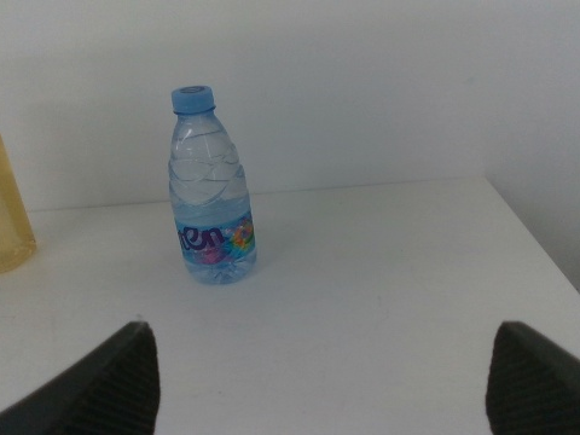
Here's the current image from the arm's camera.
(1) Which of the spot at pixel (x=510, y=404) and the spot at pixel (x=334, y=233) is the camera farther from?
Solution: The spot at pixel (x=334, y=233)
(2) What's the camera depth reading for the spot at pixel (x=3, y=222) in inches?
Solution: About 20.4 in
(3) Compare the spot at pixel (x=109, y=197) with the spot at pixel (x=141, y=271): which one is closer to the camera?
Solution: The spot at pixel (x=141, y=271)
(4) Estimate the camera's range to the spot at pixel (x=510, y=279). Report lengths in inches.
Solution: About 18.1 in
